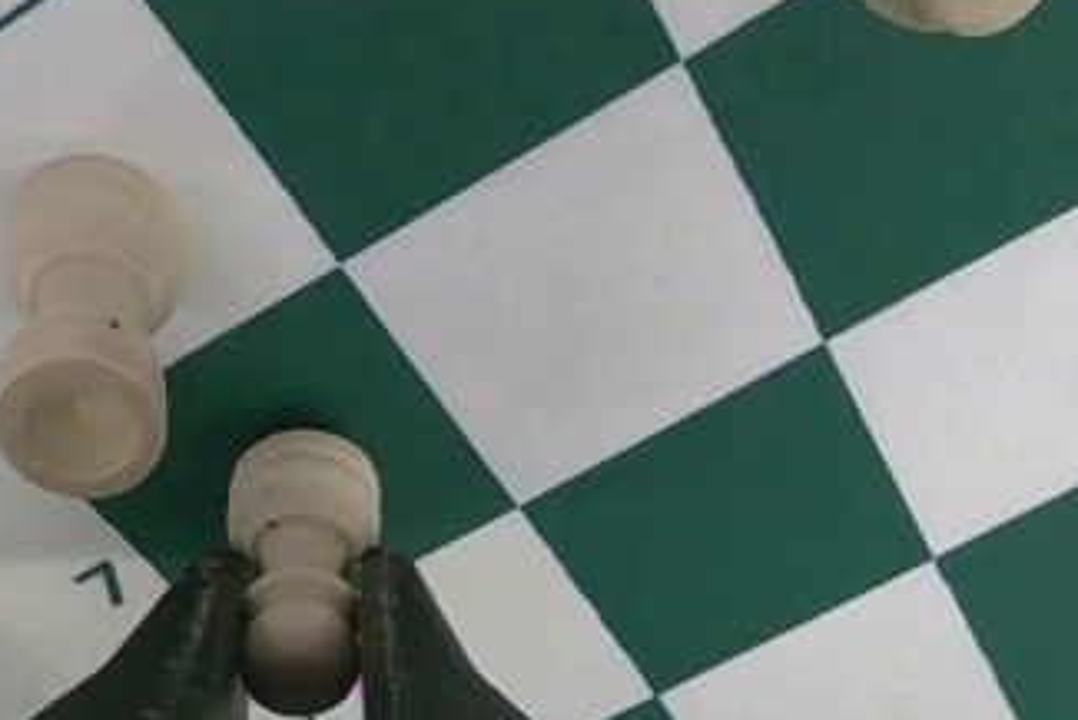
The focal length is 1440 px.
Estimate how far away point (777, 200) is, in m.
0.140
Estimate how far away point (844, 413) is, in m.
0.156
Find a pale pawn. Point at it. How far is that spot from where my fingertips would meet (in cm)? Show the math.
Where the fingertips would meet: pixel (304, 581), depth: about 14.9 cm
Pale pawn: pixel (296, 499), depth: about 14.2 cm
Forward = object depth - fingertip depth = 14.2 - 14.9 = -0.7 cm
Right of the fingertips: about 0.0 cm
Down from the fingertips: about -0.9 cm
Distance = sqrt(forward^2 + right^2 + down^2) = sqrt((-0.7)^2 + 0.0^2 + (-0.9)^2) = 1.1 cm
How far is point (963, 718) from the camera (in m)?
0.187
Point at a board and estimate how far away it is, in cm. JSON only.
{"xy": [1069, 416], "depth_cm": 15.9}
